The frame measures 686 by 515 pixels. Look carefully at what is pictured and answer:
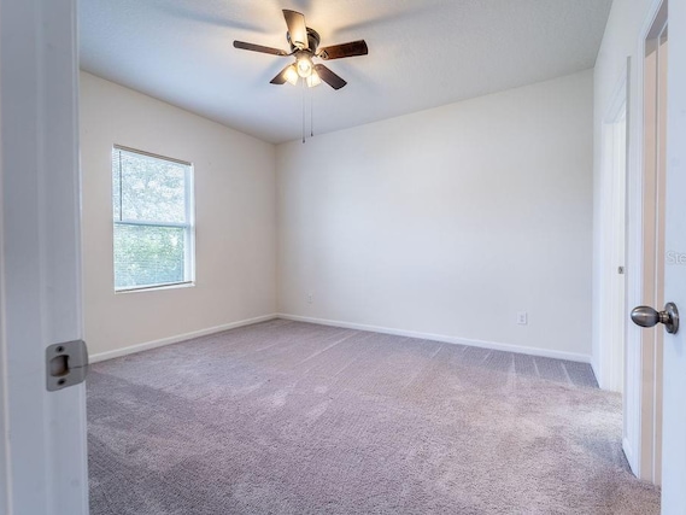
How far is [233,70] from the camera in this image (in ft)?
9.55

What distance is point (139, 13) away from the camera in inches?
88.7

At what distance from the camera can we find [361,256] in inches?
167

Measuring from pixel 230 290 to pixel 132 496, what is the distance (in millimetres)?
2984

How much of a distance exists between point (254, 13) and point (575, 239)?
316cm

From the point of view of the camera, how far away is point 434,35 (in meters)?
2.41

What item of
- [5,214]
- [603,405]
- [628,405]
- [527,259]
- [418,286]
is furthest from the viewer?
[418,286]

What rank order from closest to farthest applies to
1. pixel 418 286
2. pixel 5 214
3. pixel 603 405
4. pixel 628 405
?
pixel 5 214 < pixel 628 405 < pixel 603 405 < pixel 418 286

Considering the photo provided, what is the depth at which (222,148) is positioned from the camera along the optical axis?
4210 millimetres

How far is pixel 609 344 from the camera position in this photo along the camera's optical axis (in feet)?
7.70

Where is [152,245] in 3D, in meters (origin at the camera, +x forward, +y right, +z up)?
(3.59, -2.04, 0.13)

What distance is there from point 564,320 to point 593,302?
0.34 meters

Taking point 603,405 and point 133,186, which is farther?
point 133,186

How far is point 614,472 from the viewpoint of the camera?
153cm

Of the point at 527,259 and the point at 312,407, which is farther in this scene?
the point at 527,259

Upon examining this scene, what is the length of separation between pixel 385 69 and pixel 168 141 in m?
2.43

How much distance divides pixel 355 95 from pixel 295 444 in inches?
122

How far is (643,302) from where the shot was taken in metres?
1.44

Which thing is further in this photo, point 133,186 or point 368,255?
point 368,255

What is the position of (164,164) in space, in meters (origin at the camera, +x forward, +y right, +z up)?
(3.66, -1.95, 1.02)

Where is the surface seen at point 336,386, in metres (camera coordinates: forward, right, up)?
(2.54, -0.04, -1.00)

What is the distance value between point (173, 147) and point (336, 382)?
3055mm

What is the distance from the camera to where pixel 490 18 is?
2.24 metres
